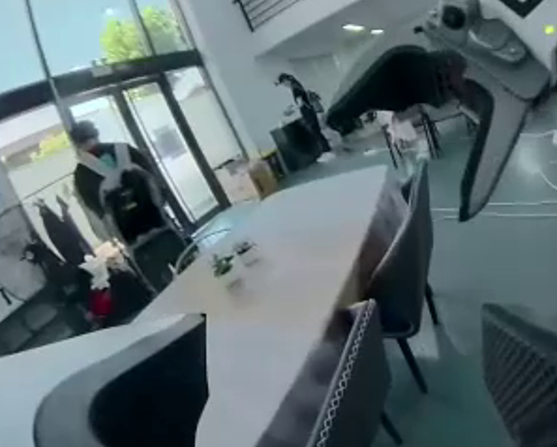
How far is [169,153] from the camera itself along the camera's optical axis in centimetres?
432.0

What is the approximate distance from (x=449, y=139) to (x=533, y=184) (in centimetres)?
171.4

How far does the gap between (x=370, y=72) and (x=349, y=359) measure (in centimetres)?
30.9

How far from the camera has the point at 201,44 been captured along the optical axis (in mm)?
4543

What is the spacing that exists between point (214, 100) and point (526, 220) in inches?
201.87

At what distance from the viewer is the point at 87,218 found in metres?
3.04

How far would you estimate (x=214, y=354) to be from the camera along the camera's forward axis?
1.905 ft

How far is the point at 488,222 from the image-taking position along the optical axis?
146.7 cm

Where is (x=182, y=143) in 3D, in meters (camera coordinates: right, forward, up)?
(-1.578, 4.490, 1.246)

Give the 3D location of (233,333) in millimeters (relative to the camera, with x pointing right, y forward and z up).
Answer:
(-100, 611, -234)

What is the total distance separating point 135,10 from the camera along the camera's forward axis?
3729 millimetres

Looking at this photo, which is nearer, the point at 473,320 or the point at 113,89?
the point at 473,320

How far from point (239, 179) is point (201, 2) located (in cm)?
344.8

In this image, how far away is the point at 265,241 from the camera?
958 millimetres

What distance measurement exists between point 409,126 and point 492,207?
4.531ft

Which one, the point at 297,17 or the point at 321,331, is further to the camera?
the point at 297,17

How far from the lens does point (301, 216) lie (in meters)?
1.01

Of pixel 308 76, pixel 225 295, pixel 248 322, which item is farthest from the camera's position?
pixel 308 76

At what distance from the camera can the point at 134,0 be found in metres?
3.68

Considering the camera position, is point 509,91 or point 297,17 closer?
point 509,91

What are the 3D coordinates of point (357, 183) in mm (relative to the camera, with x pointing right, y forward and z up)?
(294, 1030, 150)

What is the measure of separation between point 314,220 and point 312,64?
7419mm

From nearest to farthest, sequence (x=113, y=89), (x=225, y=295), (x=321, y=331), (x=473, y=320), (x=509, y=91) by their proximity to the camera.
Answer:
(x=509, y=91)
(x=321, y=331)
(x=225, y=295)
(x=473, y=320)
(x=113, y=89)
